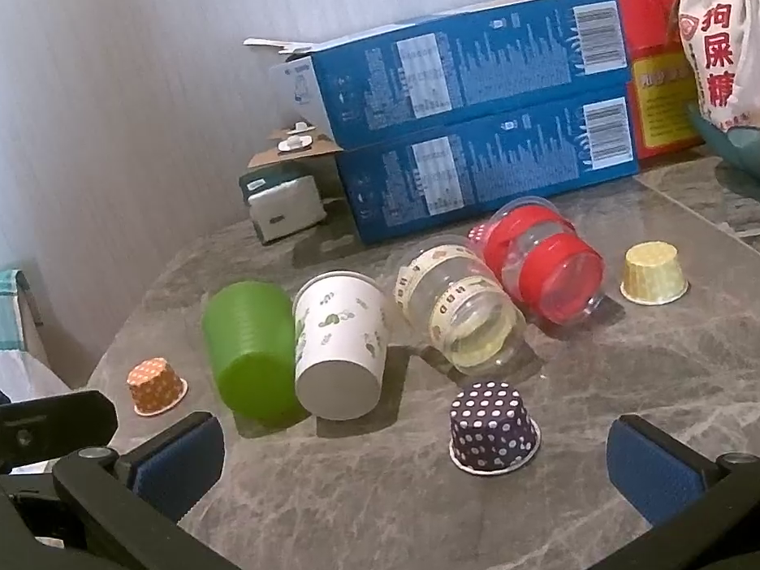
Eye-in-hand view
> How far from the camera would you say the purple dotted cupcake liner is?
28.7 centimeters
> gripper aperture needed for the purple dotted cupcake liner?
4.7 centimeters
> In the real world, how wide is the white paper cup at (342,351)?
5.6 centimeters
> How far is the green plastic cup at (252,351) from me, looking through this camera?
36.6 centimeters
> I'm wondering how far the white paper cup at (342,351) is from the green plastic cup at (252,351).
6.3 centimeters
